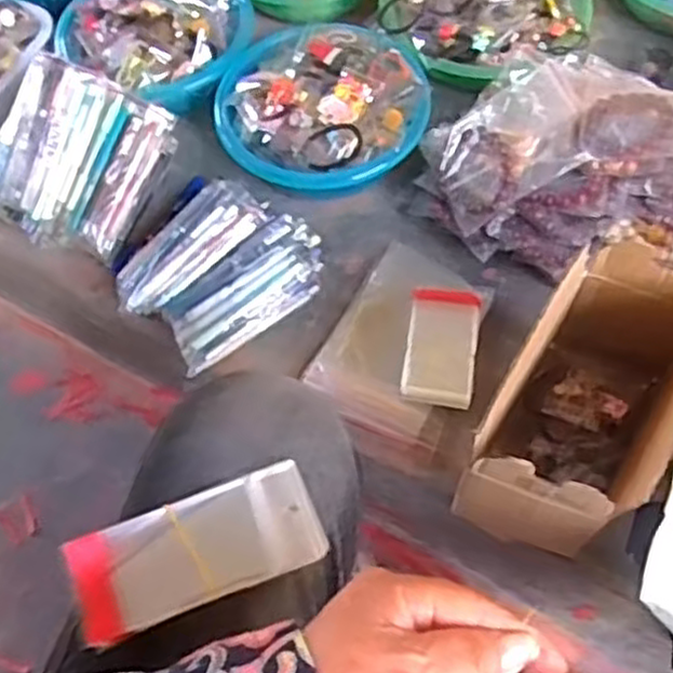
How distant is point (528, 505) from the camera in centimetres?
56.7

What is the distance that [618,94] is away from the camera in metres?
0.75

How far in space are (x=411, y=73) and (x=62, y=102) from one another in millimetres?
352

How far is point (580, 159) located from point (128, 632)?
0.57 m

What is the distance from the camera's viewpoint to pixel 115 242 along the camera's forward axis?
79.4 centimetres

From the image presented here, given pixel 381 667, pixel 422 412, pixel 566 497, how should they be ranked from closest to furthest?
pixel 381 667
pixel 566 497
pixel 422 412

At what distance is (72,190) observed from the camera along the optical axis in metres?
0.77

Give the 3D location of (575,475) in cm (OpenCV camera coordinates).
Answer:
(19.6, 11.4, 63.9)

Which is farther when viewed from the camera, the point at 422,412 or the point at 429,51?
the point at 429,51

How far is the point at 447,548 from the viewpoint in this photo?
80.3 centimetres

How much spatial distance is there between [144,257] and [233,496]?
411 millimetres

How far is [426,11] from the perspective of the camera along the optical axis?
2.836 ft

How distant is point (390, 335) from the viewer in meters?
0.76

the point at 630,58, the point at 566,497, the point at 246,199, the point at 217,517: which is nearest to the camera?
the point at 217,517

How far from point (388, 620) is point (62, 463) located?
716mm

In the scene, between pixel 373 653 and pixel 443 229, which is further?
pixel 443 229

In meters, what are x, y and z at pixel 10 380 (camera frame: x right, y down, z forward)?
(-0.410, 0.055, 0.982)

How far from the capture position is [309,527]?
1.318 feet

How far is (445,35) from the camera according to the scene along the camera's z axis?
2.805ft

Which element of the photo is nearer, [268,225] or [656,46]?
[268,225]

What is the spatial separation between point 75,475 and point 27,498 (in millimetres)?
58

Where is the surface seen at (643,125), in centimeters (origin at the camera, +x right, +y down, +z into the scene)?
(28.4, -19.5, 71.1)

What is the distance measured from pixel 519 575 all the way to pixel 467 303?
0.27 metres
